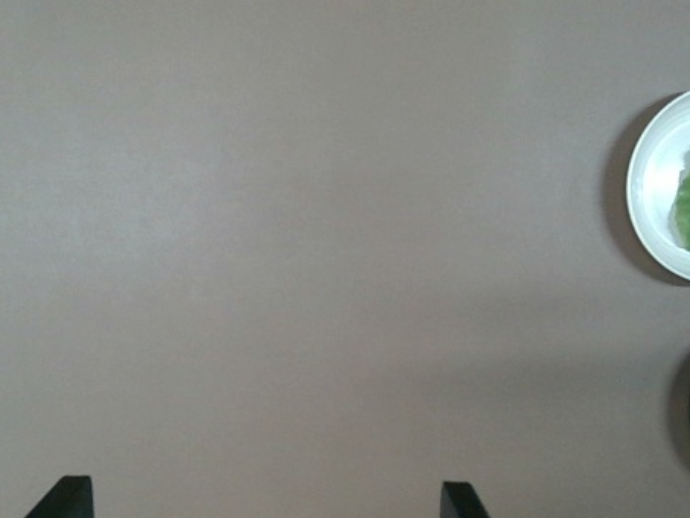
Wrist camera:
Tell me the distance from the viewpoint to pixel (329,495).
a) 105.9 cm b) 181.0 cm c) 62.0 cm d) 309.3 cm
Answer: c) 62.0 cm
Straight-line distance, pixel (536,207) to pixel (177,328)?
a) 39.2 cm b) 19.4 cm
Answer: a) 39.2 cm
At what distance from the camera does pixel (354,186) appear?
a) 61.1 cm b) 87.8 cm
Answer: a) 61.1 cm
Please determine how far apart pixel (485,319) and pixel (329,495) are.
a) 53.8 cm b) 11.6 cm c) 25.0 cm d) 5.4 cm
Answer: c) 25.0 cm
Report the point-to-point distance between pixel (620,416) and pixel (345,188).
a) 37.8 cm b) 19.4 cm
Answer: a) 37.8 cm
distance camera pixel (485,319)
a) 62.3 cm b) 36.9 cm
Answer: a) 62.3 cm
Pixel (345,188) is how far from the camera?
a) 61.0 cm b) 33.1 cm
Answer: a) 61.0 cm
